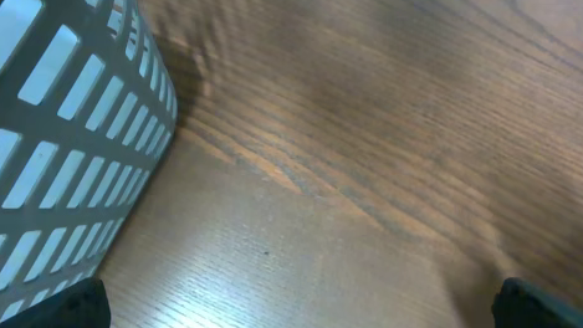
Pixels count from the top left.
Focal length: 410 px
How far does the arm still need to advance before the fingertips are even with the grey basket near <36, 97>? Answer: 49 millimetres
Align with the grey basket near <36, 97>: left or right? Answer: left
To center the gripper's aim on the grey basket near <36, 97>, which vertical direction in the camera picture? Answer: up
